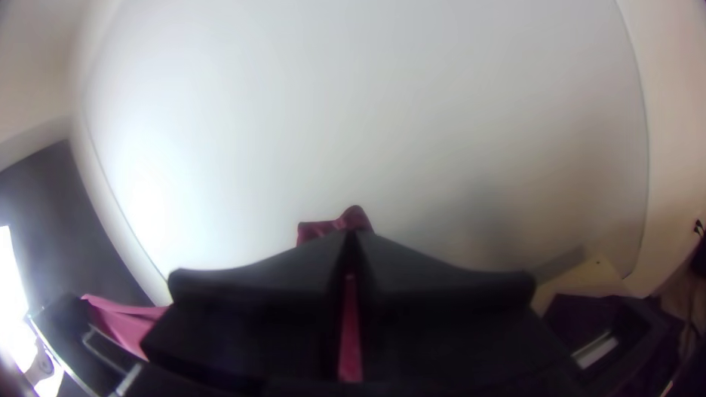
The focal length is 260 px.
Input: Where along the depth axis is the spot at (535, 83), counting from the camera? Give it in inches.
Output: 13.9 in
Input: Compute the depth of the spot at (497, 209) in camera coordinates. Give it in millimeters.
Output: 472 mm
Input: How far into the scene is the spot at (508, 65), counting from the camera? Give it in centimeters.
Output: 35.4 cm
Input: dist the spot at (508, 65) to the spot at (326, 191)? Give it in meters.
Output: 0.438 m
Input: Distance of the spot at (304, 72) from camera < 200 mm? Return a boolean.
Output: false
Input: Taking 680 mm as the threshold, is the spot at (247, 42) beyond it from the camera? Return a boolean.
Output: false
